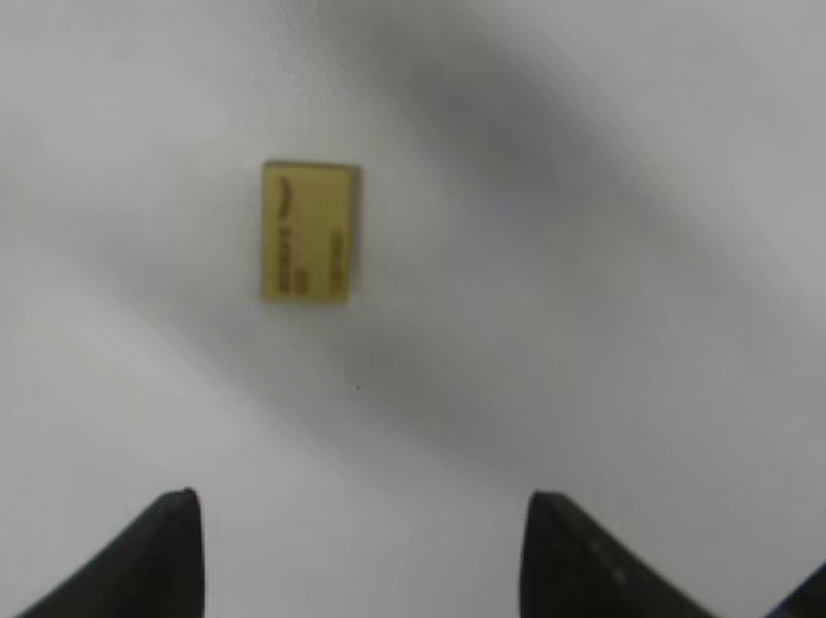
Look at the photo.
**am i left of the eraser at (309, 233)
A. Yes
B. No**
B

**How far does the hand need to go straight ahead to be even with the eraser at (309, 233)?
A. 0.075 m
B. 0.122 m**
A

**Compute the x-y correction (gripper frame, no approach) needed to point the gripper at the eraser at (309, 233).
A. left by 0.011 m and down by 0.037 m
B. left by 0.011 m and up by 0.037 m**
B

